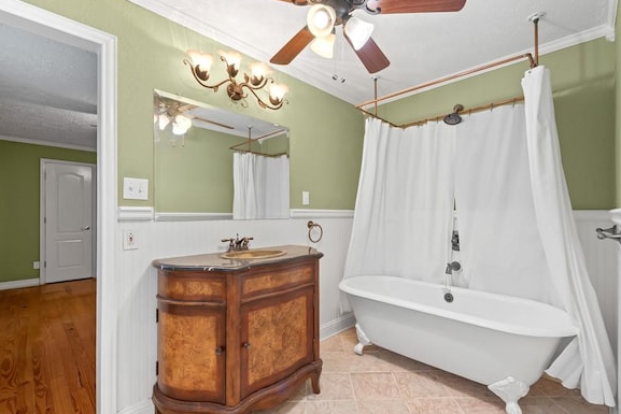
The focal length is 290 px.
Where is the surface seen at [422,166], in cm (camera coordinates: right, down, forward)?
(105, -38, 271)

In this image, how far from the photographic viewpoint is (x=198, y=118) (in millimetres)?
2000

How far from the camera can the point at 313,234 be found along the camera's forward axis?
2732 millimetres

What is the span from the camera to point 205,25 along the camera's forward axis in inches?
78.0

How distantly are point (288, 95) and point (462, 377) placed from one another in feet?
8.46

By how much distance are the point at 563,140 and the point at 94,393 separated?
3753mm

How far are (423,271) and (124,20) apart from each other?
110 inches

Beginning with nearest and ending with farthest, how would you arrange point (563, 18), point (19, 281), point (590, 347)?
1. point (590, 347)
2. point (563, 18)
3. point (19, 281)

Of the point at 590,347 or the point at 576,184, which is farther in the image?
the point at 576,184

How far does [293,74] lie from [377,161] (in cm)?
109

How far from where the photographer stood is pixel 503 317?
212cm

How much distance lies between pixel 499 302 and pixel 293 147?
205 cm

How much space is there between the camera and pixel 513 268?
216 cm

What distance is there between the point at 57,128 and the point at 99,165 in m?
3.71

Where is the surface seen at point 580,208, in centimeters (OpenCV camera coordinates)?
(195, 1, 205)

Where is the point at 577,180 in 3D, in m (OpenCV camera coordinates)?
(1.94, -0.19, 2.06)

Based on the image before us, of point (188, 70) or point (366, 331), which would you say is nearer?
point (188, 70)

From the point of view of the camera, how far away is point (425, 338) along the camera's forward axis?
77.9 inches

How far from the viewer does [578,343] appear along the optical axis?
5.10 ft

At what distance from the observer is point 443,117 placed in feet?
8.45

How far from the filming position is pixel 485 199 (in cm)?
233

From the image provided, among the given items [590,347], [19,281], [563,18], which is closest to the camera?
[590,347]

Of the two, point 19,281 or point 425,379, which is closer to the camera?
point 425,379
